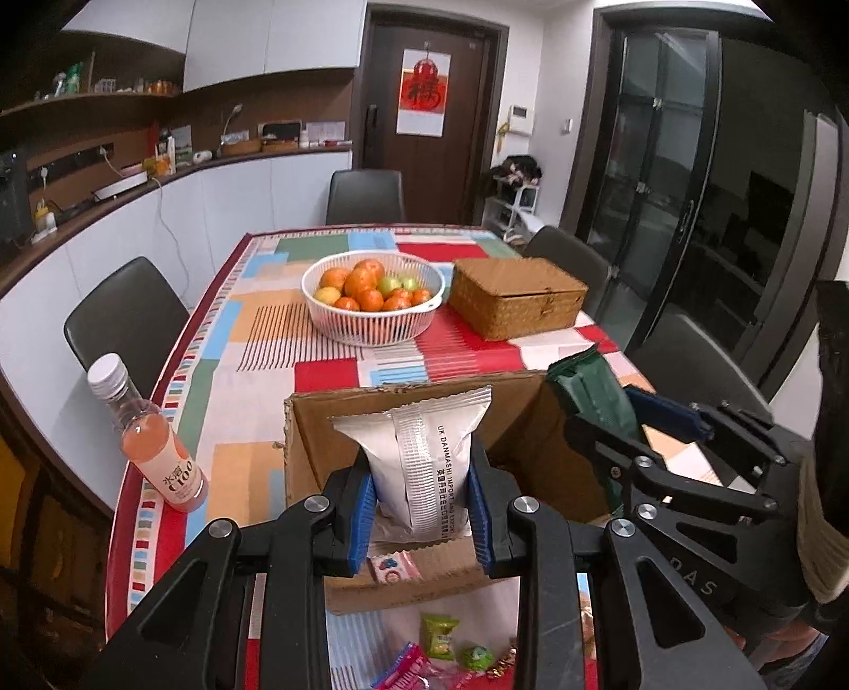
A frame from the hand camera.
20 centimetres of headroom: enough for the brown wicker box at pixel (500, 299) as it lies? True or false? true
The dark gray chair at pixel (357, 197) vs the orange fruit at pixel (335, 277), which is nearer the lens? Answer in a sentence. It looks like the orange fruit is nearer.
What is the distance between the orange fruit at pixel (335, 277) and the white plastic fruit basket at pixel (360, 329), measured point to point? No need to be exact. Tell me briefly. Straight line: 16 centimetres.
